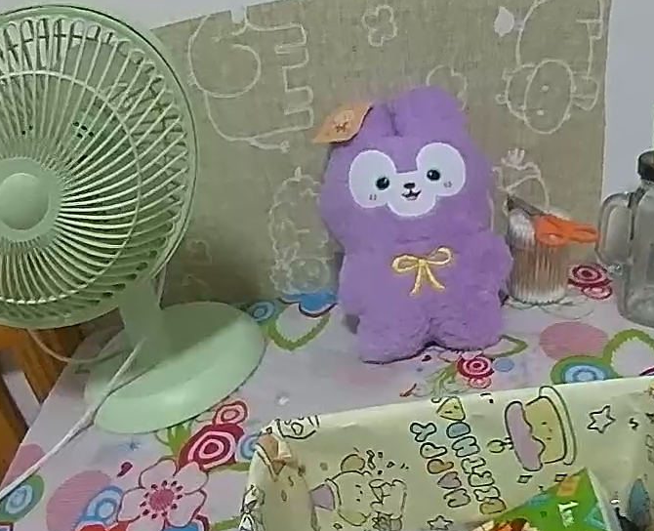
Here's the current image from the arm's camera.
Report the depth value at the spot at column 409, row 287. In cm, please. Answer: 44.9 cm.
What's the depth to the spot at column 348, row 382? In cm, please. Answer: 46.0 cm.
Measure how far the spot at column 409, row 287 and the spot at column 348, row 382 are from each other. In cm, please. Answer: 8.7 cm.
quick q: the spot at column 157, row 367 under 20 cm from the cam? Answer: No.
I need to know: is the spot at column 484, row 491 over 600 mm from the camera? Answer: No.
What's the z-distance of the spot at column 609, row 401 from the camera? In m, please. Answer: 0.254 m.
